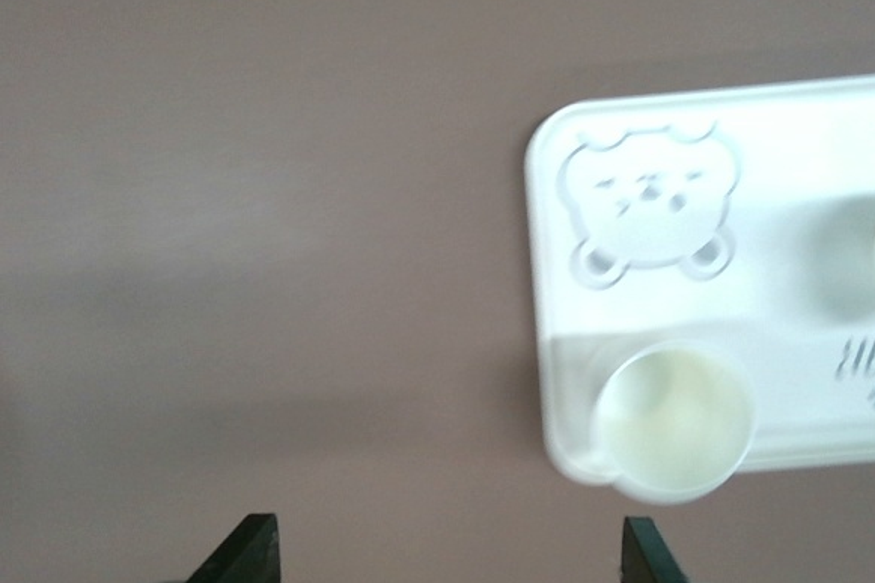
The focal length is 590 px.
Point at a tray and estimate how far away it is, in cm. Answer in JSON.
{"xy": [783, 157], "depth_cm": 33.2}
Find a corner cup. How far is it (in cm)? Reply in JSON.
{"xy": [676, 425], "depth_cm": 35.9}
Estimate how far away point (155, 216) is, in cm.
34.3
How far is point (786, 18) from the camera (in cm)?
32.2
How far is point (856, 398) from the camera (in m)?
0.359
